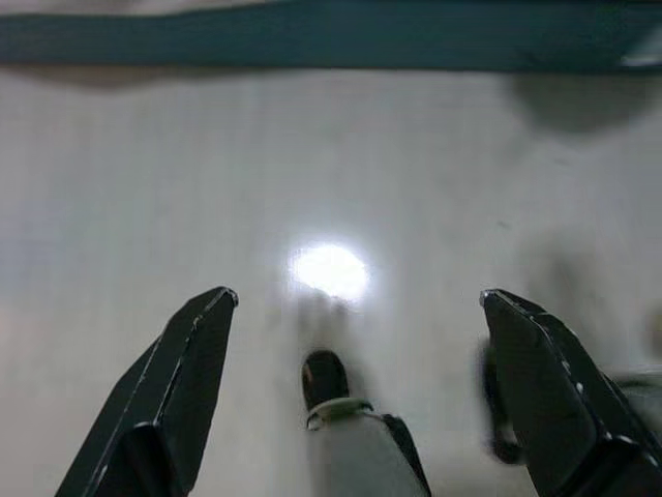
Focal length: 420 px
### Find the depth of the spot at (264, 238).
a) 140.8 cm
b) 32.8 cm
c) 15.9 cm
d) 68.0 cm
d

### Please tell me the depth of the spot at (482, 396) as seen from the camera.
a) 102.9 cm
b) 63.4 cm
b

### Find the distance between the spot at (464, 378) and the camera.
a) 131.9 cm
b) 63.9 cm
b

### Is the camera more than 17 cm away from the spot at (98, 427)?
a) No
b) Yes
a

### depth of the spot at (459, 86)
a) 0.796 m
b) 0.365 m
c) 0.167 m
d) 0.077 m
a

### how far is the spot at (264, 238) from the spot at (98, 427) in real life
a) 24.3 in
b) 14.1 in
a

